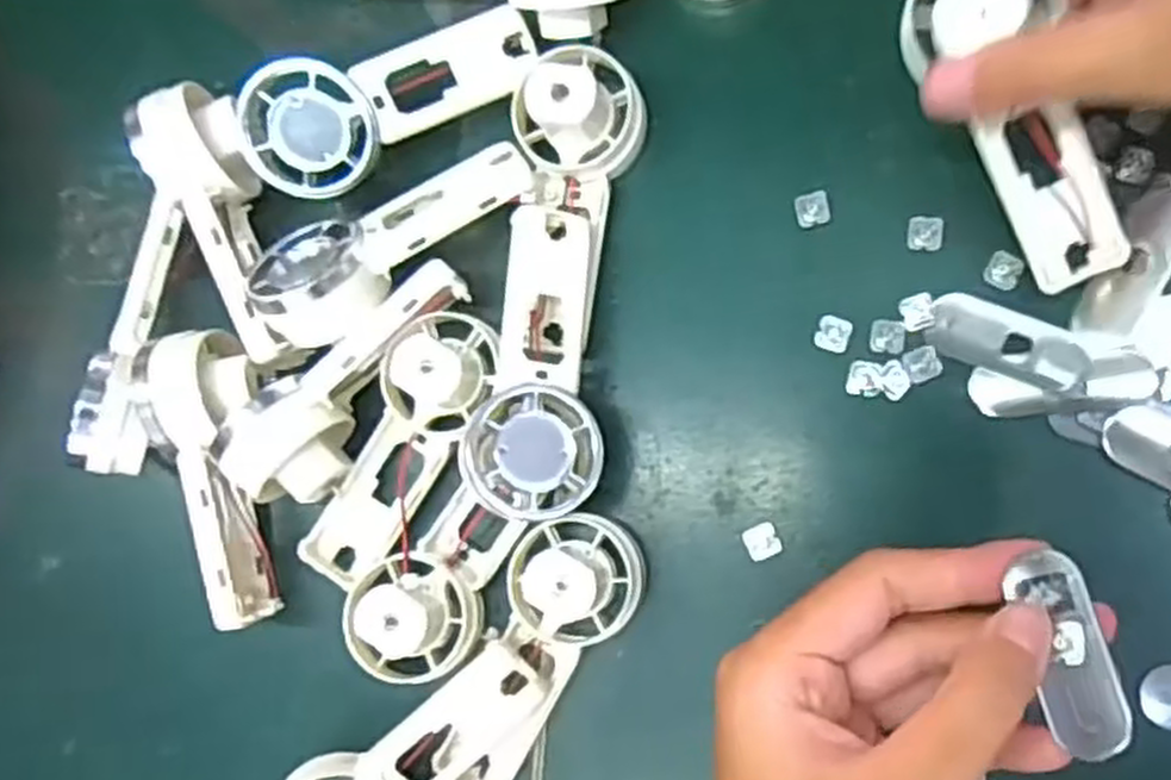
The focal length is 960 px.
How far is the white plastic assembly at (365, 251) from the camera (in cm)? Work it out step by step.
Opposite edges: (272, 332), (513, 144)
Real span ≈ 9.3 cm
Apparent span = sqrt((513 - 272)^2 + (332 - 144)^2) = 306 px
Distance from the camera = focal length * real span / apparent span = 960 * 9.3 / 306 = 29.2 cm
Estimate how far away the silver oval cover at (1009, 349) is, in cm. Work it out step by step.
Opposite edges: (930, 316), (1091, 371)
Real span ≈ 5.0 cm
Apparent span = sqrt((1091 - 930)^2 + (371 - 316)^2) = 170 px
Distance from the camera = focal length * real span / apparent span = 960 * 5.0 / 170 = 28.2 cm
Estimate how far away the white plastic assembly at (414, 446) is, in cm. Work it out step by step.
Opposite edges: (473, 316), (319, 573)
Real span ≈ 9.3 cm
Apparent span = sqrt((473 - 319)^2 + (573 - 316)^2) = 300 px
Distance from the camera = focal length * real span / apparent span = 960 * 9.3 / 300 = 29.8 cm
